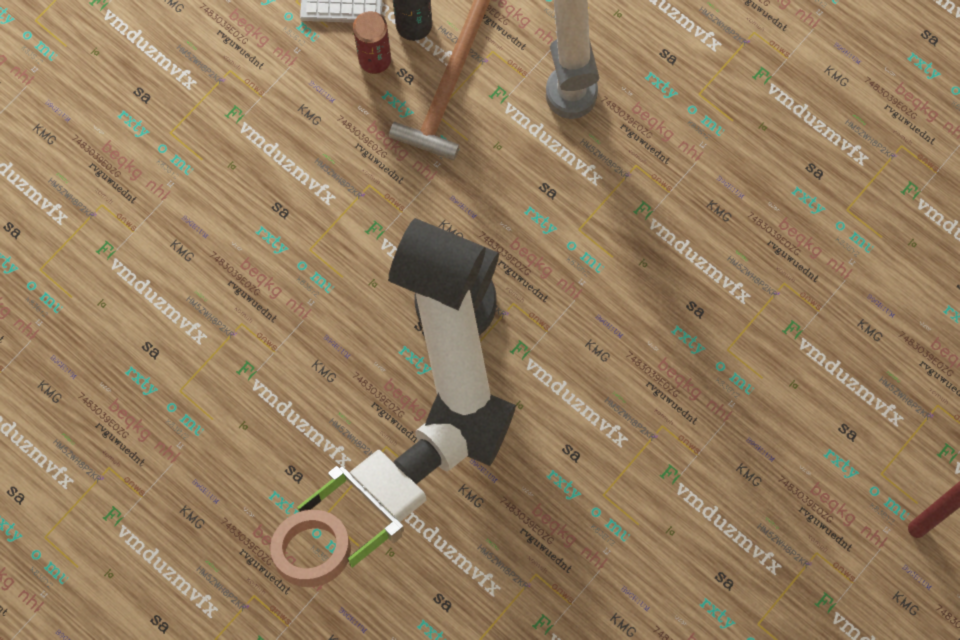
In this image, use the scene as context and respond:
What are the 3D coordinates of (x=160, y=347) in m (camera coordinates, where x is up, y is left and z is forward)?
(-0.043, 0.494, 3.110)

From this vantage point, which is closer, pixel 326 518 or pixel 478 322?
pixel 326 518

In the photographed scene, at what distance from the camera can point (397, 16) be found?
10.416ft

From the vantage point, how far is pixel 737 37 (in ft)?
10.626

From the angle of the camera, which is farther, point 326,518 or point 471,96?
point 471,96

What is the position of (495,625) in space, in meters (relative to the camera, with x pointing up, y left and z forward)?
(-0.455, -0.023, 2.993)

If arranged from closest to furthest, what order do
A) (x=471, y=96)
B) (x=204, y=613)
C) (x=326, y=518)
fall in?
1. (x=326, y=518)
2. (x=204, y=613)
3. (x=471, y=96)

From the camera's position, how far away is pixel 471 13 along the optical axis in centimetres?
322.8

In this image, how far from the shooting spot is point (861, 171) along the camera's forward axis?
3177mm

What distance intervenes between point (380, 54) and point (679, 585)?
0.943 metres

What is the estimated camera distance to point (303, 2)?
127.77 inches

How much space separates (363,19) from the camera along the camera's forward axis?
3107mm

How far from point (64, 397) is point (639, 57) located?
105.5 cm

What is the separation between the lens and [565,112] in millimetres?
3177

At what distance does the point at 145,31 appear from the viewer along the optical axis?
3249mm

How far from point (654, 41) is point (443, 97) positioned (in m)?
0.356

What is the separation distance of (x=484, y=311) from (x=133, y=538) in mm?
633

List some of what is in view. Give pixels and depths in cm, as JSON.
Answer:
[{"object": "can", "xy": [372, 42], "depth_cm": 310.1}]
